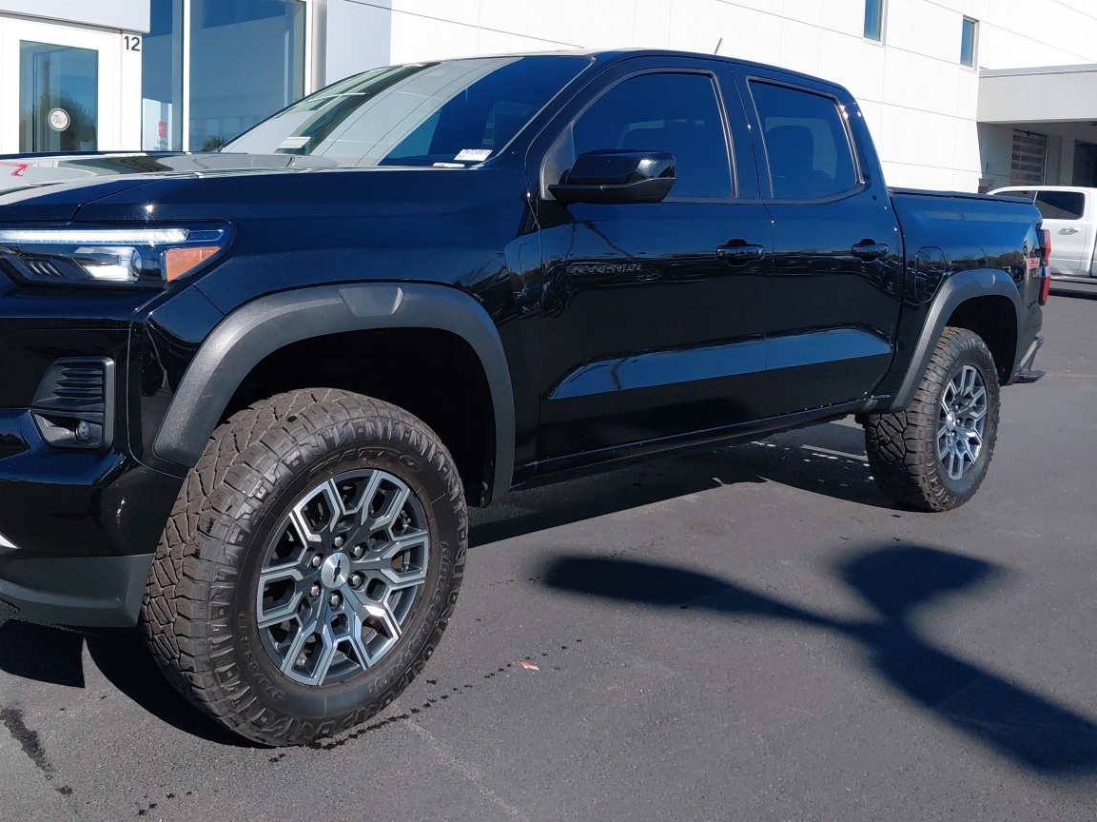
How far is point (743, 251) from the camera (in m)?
3.571
